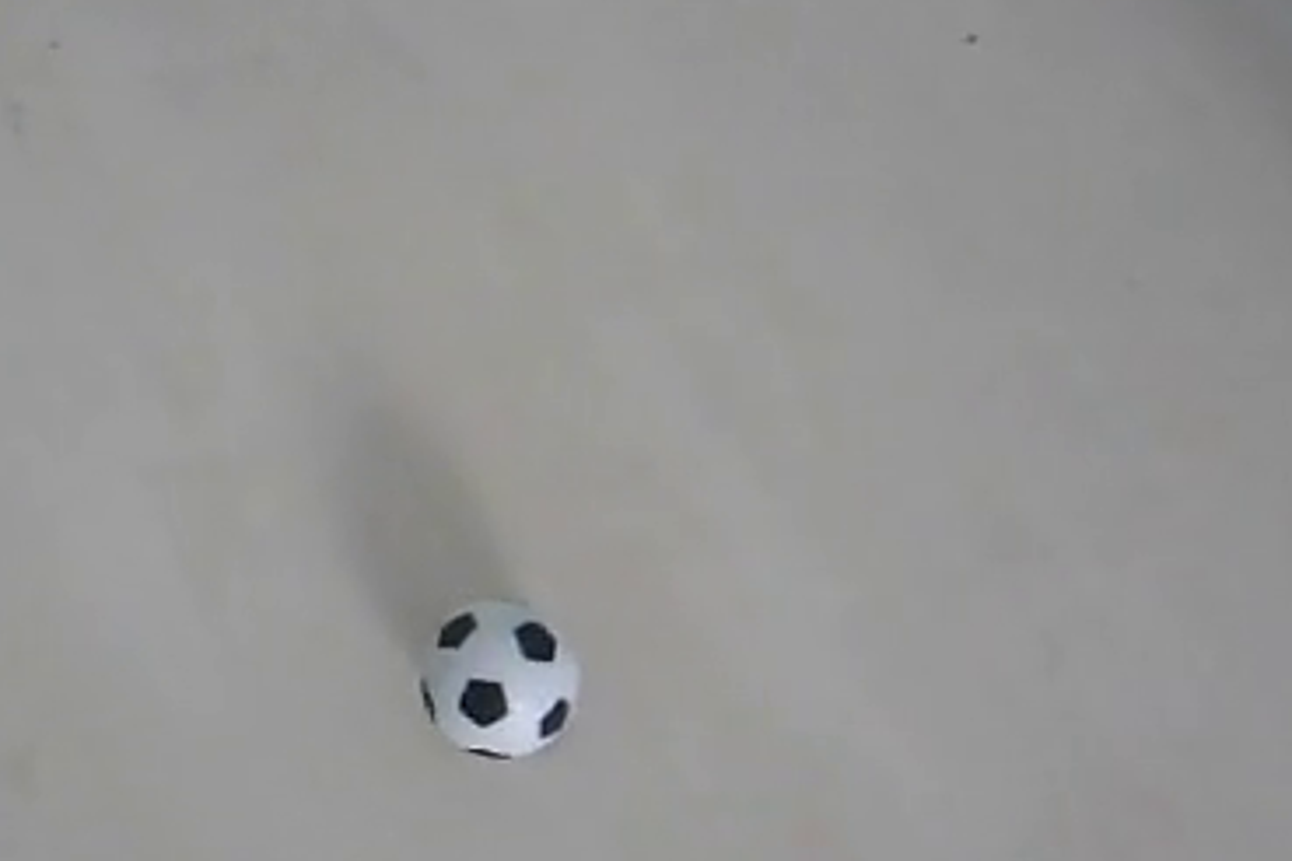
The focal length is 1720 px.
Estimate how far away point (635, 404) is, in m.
0.432
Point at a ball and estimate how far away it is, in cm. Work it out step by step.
Pixel: (502, 677)
Endpoints: (421, 680), (579, 680)
Apparent span = 579 - 421 = 158 px
Physical span: about 3.5 cm
Distance = focal length * physical span / apparent span = 1720 * 3.5 / 158 = 38.1 cm
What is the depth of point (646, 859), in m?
0.393
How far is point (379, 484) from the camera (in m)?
0.422
